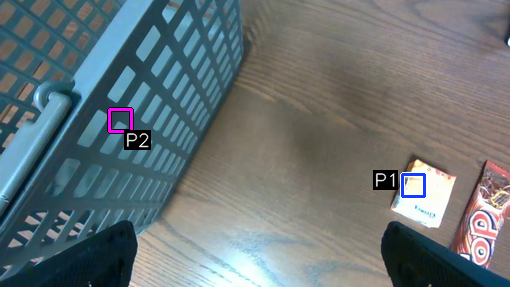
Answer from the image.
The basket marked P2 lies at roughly 19 cm from the camera.
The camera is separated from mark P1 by 33 cm.
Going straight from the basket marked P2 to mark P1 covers 35 cm.
